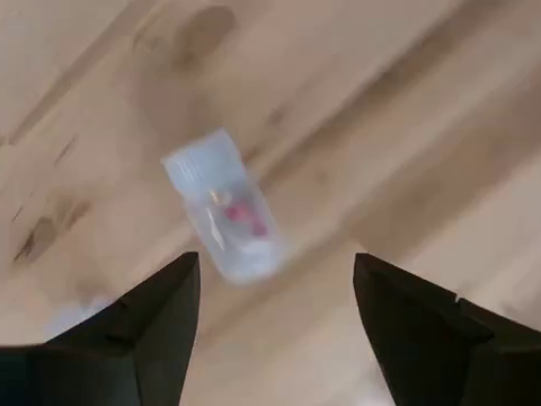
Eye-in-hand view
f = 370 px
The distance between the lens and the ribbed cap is 17.0 cm.
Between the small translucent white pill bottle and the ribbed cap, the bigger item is the small translucent white pill bottle.
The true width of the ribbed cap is 2.3 cm.
